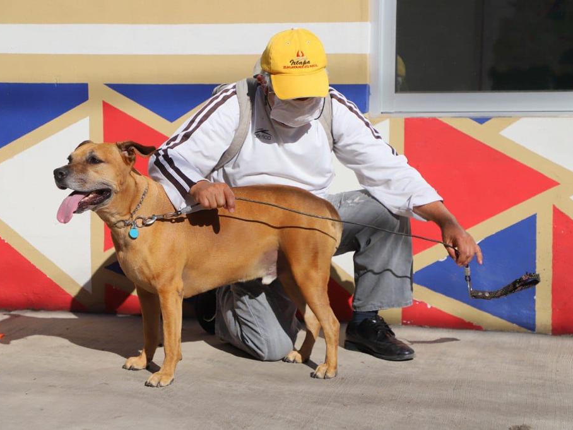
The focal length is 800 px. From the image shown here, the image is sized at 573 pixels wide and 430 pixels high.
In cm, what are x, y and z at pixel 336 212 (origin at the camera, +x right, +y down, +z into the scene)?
(23, -1, 373)

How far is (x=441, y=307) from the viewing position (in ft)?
14.6

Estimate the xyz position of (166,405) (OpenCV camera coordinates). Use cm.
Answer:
(-48, 75, 315)

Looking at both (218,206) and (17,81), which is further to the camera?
(17,81)

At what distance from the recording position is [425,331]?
4407mm

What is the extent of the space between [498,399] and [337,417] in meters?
0.72

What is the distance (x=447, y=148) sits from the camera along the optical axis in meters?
4.35

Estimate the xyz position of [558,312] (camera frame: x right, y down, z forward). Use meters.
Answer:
(1.46, 0.52, 4.31)

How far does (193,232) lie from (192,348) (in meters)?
0.81

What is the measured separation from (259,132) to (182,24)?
42.3 inches

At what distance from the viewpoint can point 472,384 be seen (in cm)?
350

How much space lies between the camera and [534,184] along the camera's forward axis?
14.0ft

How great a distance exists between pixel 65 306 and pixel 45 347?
2.56 feet

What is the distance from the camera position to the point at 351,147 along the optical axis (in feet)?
12.8

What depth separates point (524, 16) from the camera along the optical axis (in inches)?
172

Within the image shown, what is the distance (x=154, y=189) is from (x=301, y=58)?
2.85ft

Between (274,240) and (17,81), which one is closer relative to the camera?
(274,240)

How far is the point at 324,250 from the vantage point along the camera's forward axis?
3.56 m

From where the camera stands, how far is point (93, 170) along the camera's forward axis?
3.28 metres

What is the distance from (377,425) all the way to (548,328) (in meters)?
1.73

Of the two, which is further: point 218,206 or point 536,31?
point 536,31
